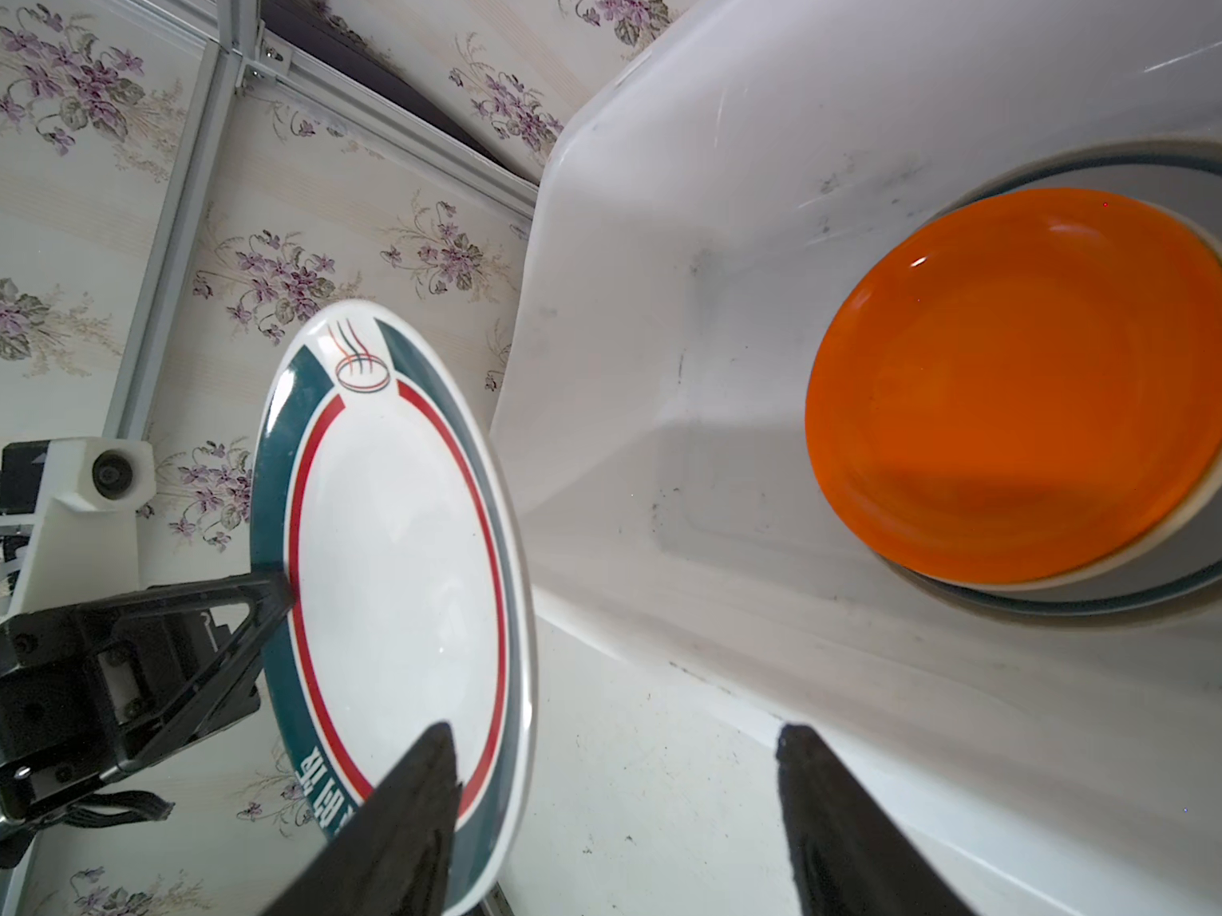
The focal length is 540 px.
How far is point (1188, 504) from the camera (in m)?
0.17
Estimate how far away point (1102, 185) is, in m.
0.22
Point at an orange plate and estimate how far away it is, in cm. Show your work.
Pixel: (1030, 386)
Edge pixels: (902, 243), (1155, 528)
Span in the image = sqrt((1155 - 902)^2 + (528 - 243)^2) = 381 px
Real span ≈ 14.8 cm
Distance = focal length * real span / span in the image = 540 * 14.8 / 381 = 21.0 cm
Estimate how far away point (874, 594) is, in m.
0.30
